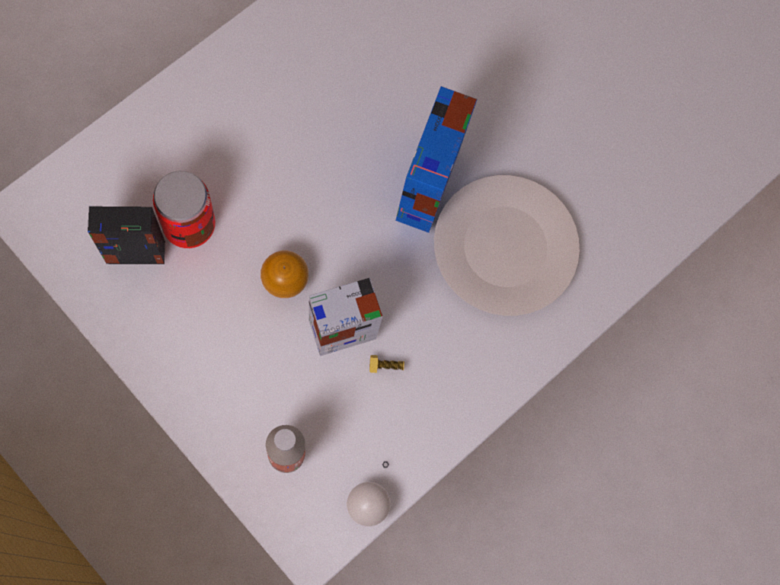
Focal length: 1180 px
- Does the gap between the lens and the bottle at column 286, row 449 exceed 2 m?
- no
- depth of the jar at column 184, row 209
- Close to 1.78 m.
- From the camera, how far is the point at column 537, row 196?
- I'd say 1.96 m.
- how far away is the box at column 435, row 158 from the camera in this shot
- Roughly 1.76 m from the viewpoint.
- Okay, how far behind the point at column 219, row 278 does the point at column 612, row 548 sit?
- The point at column 612, row 548 is farther by 0.84 m.
- How far does the camera sit from the ball at column 368, row 503?
- About 1.76 m.
